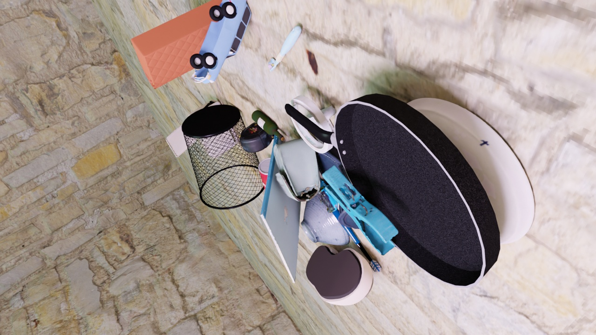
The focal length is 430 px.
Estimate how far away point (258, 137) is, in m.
0.894
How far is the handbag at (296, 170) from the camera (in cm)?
74.0
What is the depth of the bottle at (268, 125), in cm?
87.4
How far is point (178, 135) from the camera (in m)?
1.133
